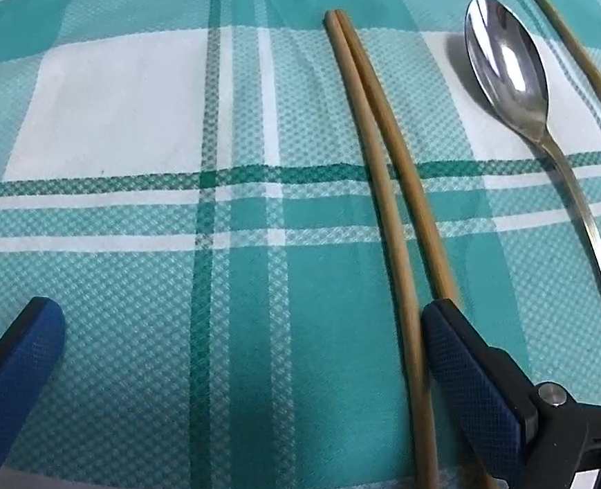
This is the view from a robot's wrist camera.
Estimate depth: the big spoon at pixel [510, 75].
Roughly 14.6 cm from the viewpoint.

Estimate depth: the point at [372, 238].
Roughly 12.9 cm from the viewpoint.

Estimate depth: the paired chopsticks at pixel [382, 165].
Roughly 13.9 cm from the viewpoint.

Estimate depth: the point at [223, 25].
Roughly 16.6 cm from the viewpoint.

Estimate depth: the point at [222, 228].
Roughly 12.7 cm from the viewpoint.

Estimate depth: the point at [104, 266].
Roughly 11.8 cm from the viewpoint.

